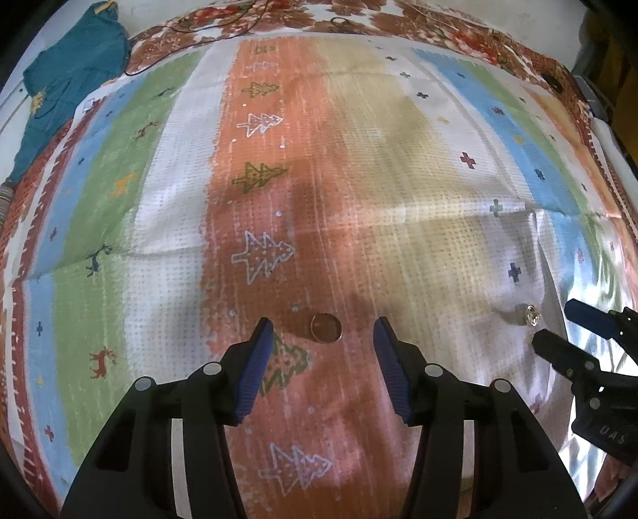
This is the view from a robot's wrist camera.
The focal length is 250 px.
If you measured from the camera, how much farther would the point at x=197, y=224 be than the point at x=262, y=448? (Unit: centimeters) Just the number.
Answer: 4.8
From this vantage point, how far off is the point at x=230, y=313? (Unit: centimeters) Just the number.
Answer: 14.0
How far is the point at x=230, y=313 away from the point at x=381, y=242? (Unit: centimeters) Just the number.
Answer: 10.7
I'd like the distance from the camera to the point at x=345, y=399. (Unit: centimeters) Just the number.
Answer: 12.6
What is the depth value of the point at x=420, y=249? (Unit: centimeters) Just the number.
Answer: 16.0
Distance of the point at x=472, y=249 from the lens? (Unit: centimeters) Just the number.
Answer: 16.0
